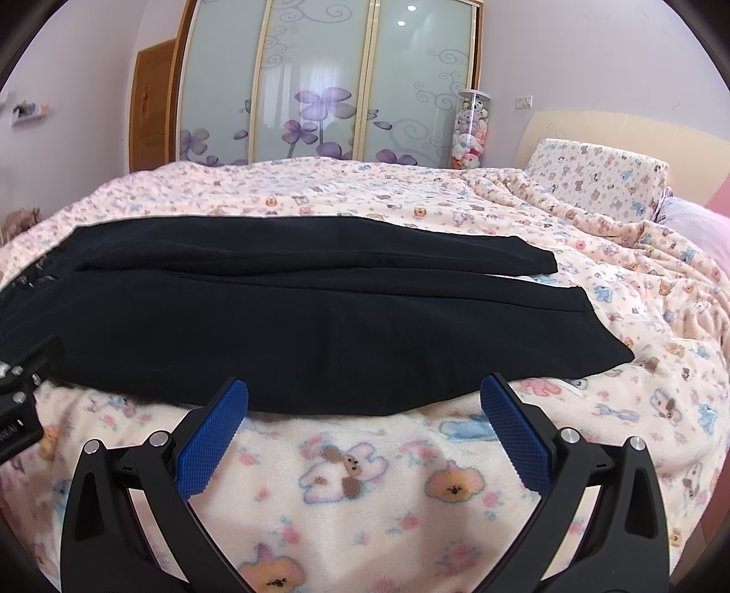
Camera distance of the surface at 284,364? In camera coordinates, the surface at 284,364 has a depth of 18.2 cm.
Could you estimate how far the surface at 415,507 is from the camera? The camera depth at the surface at 415,507 is 9.7 cm.
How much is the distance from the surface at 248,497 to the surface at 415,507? As the crow flies, the surface at 248,497 to the surface at 415,507 is 7.4 cm.
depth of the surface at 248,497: The surface at 248,497 has a depth from the camera of 9.2 cm.
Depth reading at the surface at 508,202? The depth of the surface at 508,202 is 80.4 cm.
